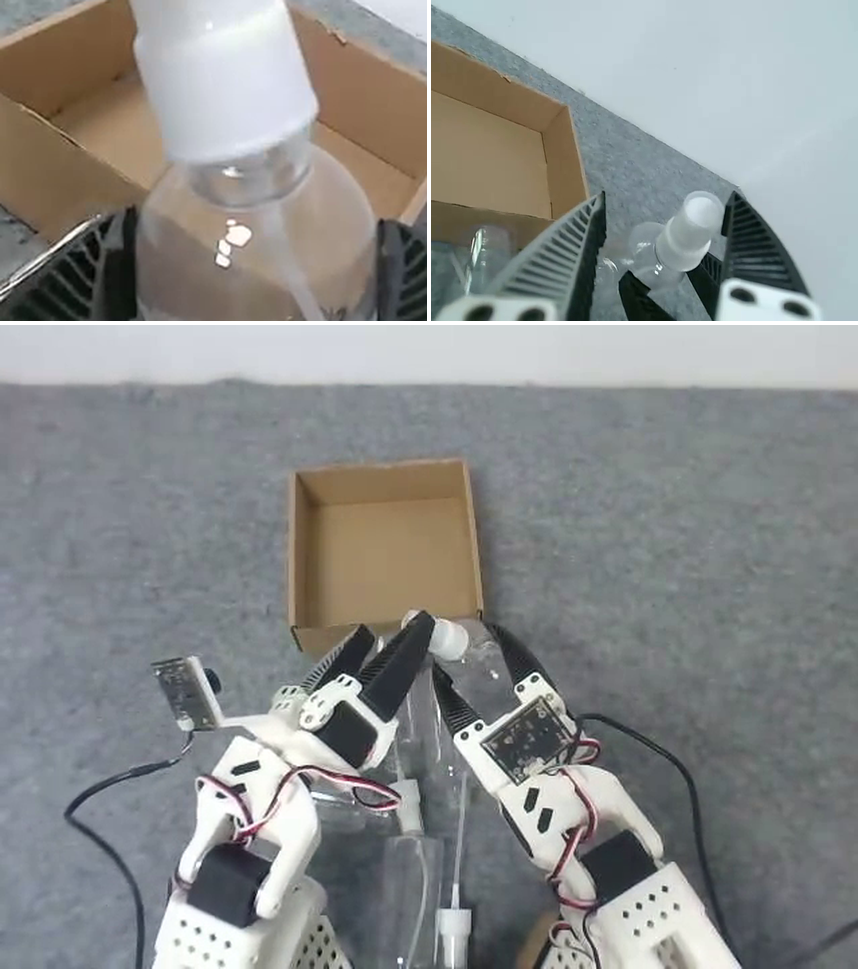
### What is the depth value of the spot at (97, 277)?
11.8 centimeters.

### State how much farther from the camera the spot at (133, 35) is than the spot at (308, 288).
21.9 centimeters.

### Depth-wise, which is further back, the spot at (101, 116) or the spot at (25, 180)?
The spot at (101, 116).

